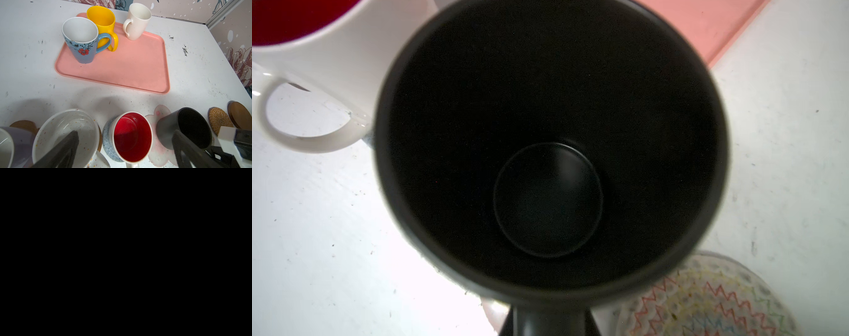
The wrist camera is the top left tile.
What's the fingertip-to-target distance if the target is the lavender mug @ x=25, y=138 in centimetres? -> 19.0 centimeters.
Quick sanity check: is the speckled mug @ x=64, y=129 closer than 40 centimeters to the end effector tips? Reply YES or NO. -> YES.
